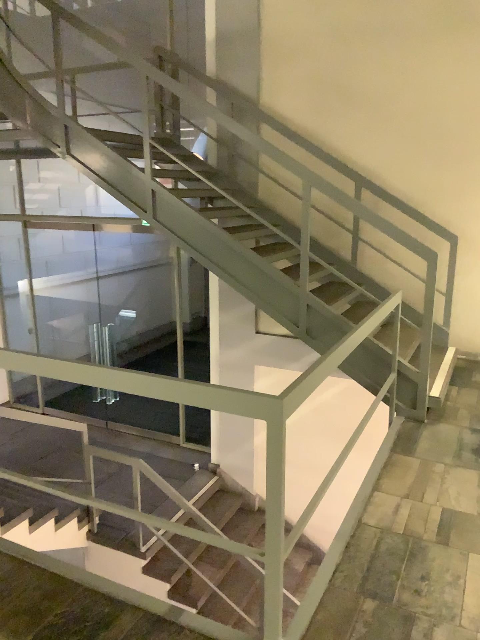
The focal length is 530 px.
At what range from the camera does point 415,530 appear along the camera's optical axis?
240 centimetres

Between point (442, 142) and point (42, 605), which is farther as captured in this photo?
point (442, 142)

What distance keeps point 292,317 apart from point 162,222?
1.27 m

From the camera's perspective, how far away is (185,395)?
178cm

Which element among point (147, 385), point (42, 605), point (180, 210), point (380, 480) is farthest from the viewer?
point (180, 210)

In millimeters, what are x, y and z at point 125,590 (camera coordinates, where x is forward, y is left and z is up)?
(2018, 433, -1054)

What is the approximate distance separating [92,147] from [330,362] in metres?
3.23

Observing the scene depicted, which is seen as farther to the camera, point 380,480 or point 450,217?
point 450,217

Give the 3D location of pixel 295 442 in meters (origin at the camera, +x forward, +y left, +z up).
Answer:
(2.45, -0.26, -0.60)

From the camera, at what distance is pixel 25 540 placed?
2.38 m

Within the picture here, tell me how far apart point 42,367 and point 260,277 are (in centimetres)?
213

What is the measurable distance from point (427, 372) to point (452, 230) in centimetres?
138

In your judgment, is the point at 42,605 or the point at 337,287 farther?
the point at 337,287

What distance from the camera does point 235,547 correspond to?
178 centimetres

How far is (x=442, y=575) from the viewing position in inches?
83.5

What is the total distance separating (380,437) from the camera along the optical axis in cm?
287

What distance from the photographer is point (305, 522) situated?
6.59 feet

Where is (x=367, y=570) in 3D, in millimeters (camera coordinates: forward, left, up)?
(2152, -521, -1043)

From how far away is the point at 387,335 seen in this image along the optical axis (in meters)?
3.50

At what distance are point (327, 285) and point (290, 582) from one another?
2.94 meters

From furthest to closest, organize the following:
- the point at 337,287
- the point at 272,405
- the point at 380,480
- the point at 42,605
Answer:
the point at 337,287 → the point at 380,480 → the point at 42,605 → the point at 272,405

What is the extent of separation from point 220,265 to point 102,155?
1363mm

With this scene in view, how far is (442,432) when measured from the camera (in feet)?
11.0
